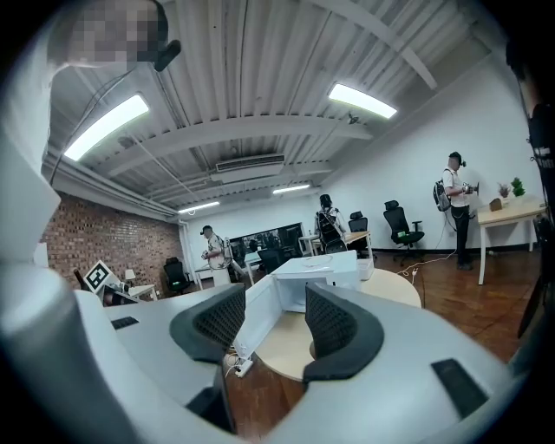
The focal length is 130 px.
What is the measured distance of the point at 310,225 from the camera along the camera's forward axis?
5.128 meters

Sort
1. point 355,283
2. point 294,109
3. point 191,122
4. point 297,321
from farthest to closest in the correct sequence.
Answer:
point 294,109, point 191,122, point 297,321, point 355,283

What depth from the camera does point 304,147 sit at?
288.5 cm

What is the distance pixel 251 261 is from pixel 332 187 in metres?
3.422

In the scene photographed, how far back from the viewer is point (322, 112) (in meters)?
1.827

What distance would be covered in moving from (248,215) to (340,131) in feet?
12.574

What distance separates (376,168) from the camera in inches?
95.86

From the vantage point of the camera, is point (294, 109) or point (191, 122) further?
point (294, 109)

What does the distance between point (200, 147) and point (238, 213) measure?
291.2 centimetres

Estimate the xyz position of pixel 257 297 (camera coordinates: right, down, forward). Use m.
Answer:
(-0.090, 0.376, 0.578)

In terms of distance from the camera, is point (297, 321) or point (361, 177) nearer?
point (297, 321)

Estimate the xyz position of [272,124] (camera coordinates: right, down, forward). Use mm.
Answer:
(-47, -1484, 1754)

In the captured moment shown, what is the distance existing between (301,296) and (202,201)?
4.775 m

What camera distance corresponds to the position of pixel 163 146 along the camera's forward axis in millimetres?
1362

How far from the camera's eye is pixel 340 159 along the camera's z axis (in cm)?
339.0

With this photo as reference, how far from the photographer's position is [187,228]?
4333 millimetres

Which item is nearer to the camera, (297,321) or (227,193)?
(297,321)

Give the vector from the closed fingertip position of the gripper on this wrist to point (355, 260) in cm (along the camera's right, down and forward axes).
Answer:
(38.2, 13.5, 43.7)

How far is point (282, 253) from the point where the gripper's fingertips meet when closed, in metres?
2.182

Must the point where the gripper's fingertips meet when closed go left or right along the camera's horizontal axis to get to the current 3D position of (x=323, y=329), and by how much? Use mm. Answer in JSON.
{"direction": "right", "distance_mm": 38}

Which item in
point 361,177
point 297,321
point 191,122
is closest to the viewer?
point 297,321

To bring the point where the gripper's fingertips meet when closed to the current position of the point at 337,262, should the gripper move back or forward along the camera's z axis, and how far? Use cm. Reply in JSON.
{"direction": "forward", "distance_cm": 48.8}

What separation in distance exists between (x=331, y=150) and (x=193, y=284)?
20.399 ft

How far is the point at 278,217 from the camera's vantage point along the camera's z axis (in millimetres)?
4947

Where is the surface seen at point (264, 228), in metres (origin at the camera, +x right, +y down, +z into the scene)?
(-0.404, 0.296, 4.820)

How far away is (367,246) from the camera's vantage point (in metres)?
2.484

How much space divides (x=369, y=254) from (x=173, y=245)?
570.2 centimetres
